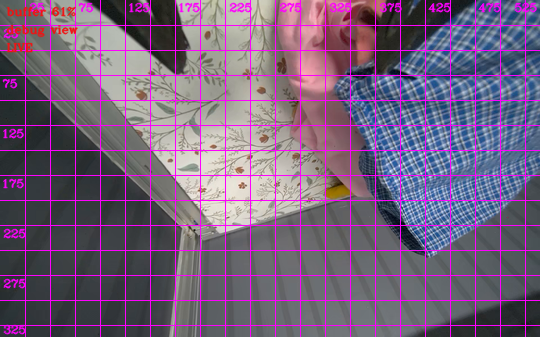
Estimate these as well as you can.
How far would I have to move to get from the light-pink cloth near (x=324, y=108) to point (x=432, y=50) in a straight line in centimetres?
11.9 centimetres
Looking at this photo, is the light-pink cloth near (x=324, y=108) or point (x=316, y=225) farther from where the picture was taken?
point (x=316, y=225)
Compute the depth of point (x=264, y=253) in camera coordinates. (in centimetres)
46.1 centimetres
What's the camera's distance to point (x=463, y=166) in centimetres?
13.4 centimetres
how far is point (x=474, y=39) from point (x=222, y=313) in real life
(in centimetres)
50.0 centimetres
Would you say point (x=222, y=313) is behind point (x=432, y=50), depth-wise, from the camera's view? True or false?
true
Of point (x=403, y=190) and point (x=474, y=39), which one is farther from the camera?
point (x=403, y=190)
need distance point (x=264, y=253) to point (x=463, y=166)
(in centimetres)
41.3 centimetres
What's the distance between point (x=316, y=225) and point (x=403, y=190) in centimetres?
36.0 centimetres
